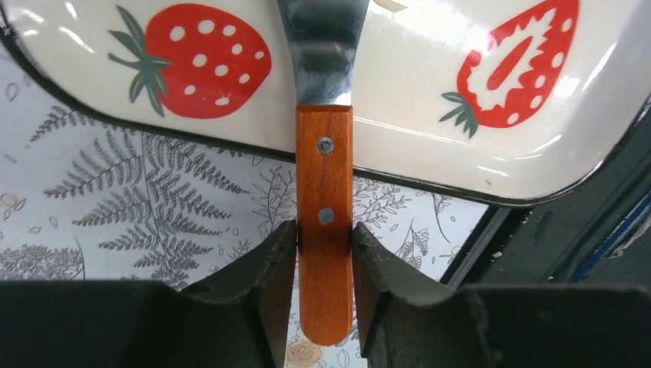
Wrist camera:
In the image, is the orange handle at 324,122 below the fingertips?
no
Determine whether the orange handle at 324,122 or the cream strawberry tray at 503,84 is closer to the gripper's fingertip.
the orange handle
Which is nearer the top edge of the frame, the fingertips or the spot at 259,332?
the fingertips
